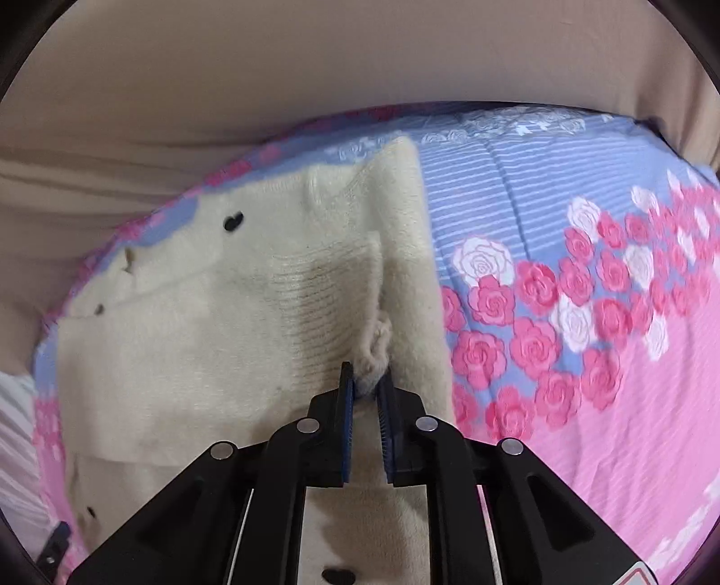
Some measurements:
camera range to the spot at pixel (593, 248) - 0.14 m
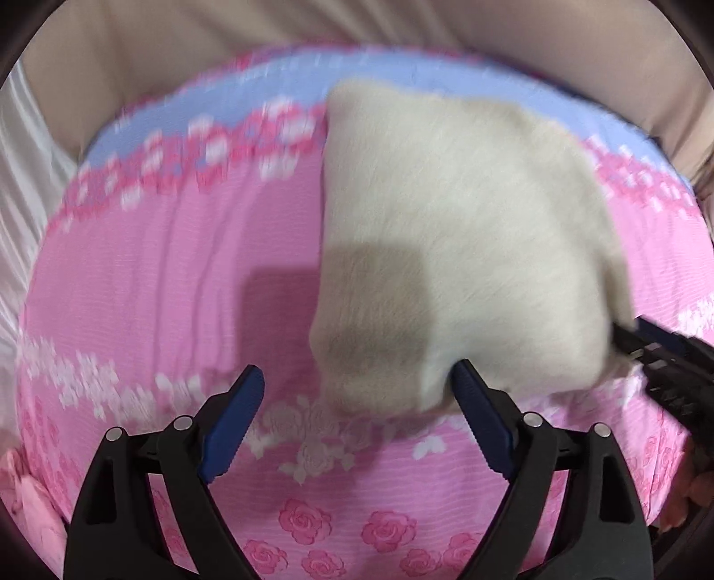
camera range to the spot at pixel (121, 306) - 0.18 m
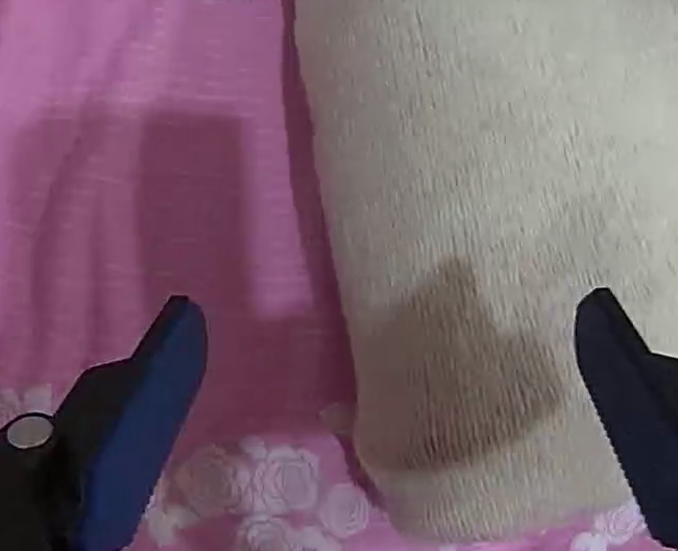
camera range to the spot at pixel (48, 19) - 0.24 m
